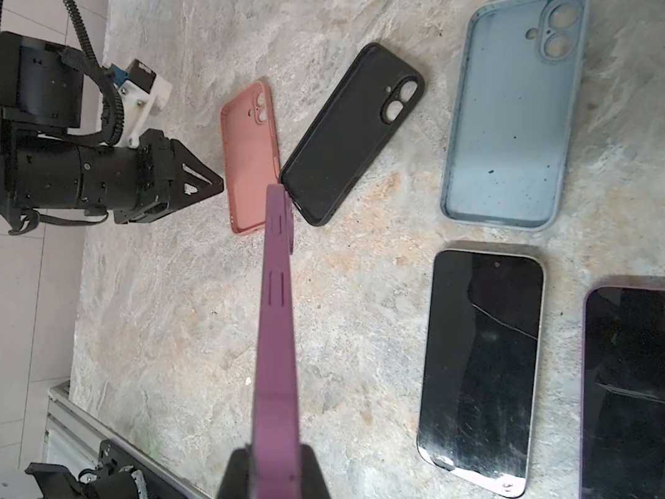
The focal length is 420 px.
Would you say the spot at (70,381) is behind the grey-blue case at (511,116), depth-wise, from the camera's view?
yep
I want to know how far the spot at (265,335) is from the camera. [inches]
3.7
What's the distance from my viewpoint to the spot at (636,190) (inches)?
11.0
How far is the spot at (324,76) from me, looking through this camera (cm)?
40.8
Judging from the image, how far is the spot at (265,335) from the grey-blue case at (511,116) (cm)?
28.1
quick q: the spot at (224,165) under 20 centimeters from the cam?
nope
